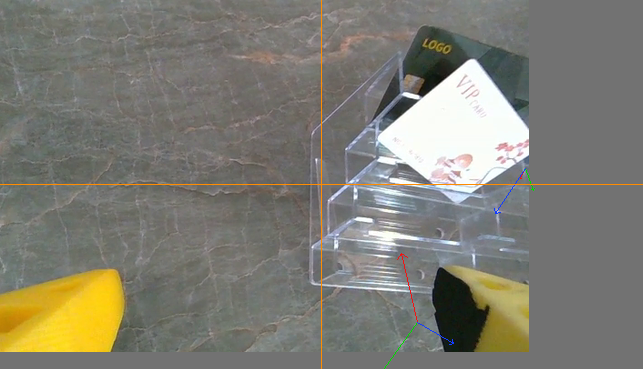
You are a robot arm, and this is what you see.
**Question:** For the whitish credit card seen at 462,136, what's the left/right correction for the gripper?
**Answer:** 9.6 centimetres right.

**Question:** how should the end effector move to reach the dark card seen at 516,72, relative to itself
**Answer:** 12.3 centimetres right, then 3.0 centimetres up, then 11.4 centimetres forward.

